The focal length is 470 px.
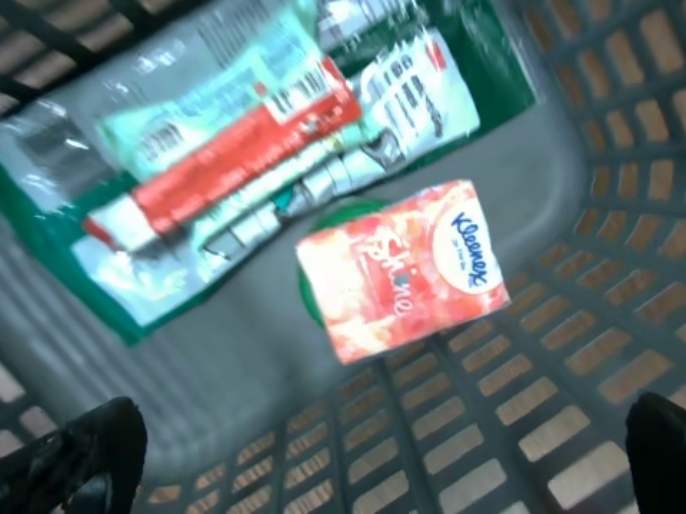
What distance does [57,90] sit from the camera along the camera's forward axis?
0.254 metres

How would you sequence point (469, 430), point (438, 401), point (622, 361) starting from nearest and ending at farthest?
point (622, 361)
point (469, 430)
point (438, 401)

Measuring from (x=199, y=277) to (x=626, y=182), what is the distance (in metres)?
0.245

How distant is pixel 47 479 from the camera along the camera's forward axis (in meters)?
0.071

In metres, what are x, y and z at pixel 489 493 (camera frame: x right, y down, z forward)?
(0.052, 0.084, 0.159)

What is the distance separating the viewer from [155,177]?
243 mm

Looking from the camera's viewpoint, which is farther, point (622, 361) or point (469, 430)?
point (469, 430)

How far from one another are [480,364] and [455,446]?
0.158 ft

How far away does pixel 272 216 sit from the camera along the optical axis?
26.4 cm

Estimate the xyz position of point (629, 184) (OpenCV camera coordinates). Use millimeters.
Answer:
(155, -39, 237)

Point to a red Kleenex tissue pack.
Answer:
[403, 271]

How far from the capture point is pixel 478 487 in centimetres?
16.4

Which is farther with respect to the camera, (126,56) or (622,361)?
(126,56)

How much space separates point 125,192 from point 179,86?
6.4cm

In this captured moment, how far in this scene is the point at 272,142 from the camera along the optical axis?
0.238 m

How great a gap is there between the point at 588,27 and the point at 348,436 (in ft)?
0.781

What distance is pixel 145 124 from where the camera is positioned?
243 millimetres

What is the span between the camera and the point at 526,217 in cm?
28.2
